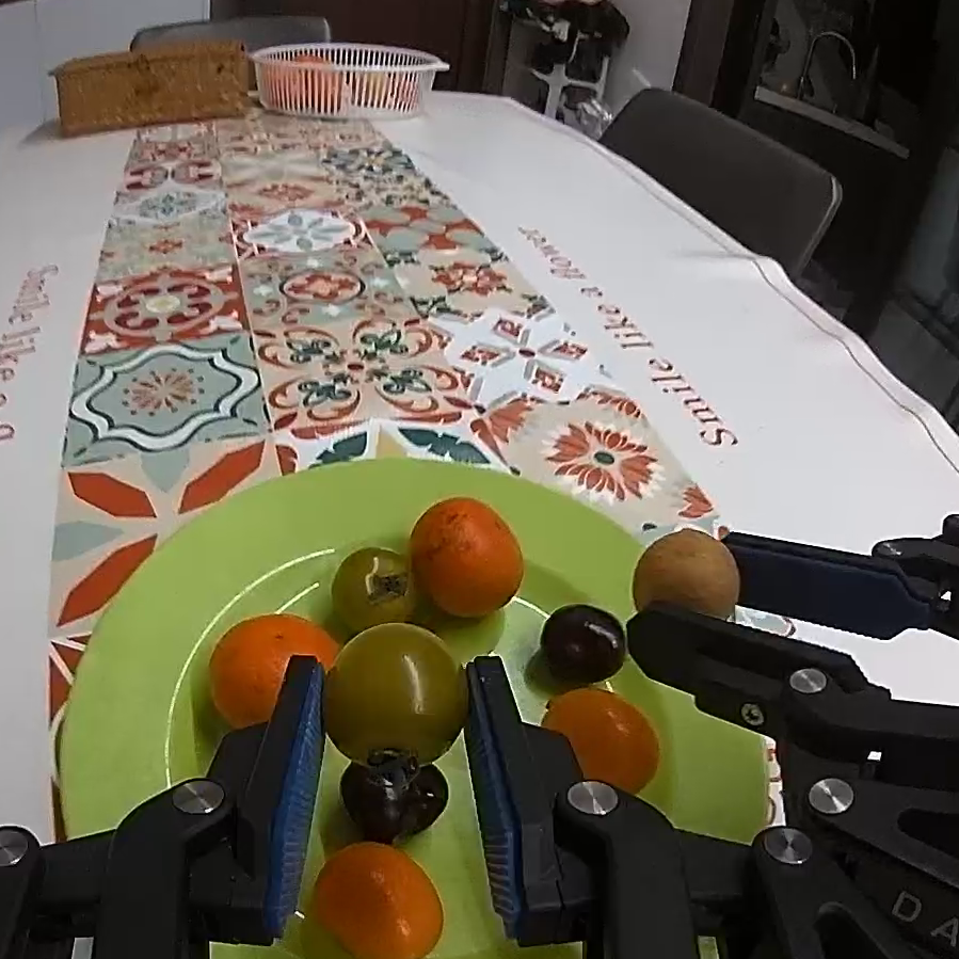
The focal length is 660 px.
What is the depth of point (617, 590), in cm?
22.7
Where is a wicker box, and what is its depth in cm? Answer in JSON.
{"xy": [166, 84], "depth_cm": 66.4}
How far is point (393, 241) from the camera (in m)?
0.451
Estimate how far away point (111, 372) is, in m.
0.320
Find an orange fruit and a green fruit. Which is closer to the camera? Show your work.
Orange fruit: pixel (374, 897), depth ~ 13.6 cm
Green fruit: pixel (392, 686), depth ~ 10.4 cm
Comparison: 10.4 < 13.6
Answer: green fruit
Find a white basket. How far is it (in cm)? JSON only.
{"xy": [303, 79], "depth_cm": 69.8}
